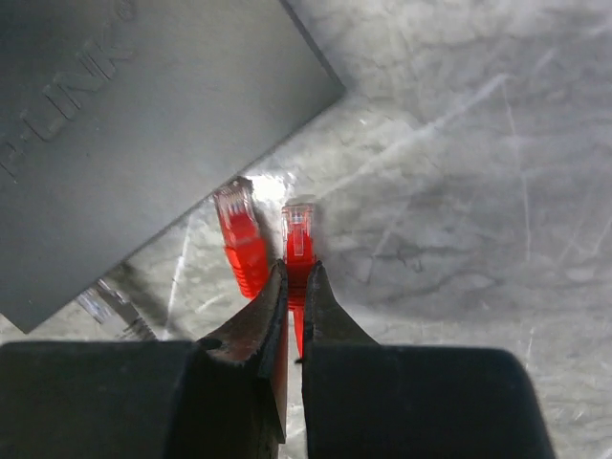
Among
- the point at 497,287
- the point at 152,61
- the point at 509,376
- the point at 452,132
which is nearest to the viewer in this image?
the point at 509,376

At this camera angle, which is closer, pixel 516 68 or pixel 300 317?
pixel 300 317

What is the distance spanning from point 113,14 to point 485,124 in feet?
0.385

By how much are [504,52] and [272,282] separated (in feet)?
0.340

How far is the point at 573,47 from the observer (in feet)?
0.374

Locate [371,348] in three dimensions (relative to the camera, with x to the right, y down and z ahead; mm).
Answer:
(5, 11, 34)

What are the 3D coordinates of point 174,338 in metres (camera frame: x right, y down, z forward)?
(-0.066, 0.052, 0.178)

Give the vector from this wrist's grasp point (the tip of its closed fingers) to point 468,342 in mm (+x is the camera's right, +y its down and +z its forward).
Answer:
(72, 31, 11)

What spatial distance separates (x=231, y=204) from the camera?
0.140m

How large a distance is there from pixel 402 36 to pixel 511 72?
0.037 meters

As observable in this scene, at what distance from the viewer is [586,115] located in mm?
121

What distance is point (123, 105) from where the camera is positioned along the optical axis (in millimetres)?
111

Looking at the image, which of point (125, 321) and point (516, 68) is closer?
point (516, 68)

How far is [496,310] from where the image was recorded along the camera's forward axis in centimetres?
15.3

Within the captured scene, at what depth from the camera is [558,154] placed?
12.7 cm

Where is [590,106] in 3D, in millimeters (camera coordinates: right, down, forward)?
(89, -39, 120)

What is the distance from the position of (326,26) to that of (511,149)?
0.074m

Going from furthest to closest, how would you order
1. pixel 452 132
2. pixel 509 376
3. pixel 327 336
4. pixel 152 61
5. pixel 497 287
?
pixel 497 287 → pixel 452 132 → pixel 152 61 → pixel 327 336 → pixel 509 376

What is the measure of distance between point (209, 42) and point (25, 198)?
85 millimetres

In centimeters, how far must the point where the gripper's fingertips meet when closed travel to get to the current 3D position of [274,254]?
1.4

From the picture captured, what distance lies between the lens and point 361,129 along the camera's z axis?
0.131 metres

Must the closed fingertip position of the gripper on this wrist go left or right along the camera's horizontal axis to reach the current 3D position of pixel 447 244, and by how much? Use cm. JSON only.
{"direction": "right", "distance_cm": 5.7}

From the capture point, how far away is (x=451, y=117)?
0.413 feet

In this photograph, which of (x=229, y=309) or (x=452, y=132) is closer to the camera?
(x=452, y=132)

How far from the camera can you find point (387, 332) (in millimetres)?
163

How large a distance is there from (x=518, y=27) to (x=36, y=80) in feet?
0.480

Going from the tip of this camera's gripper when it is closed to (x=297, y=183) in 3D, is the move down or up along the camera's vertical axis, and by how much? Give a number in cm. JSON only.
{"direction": "up", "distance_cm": 3.5}
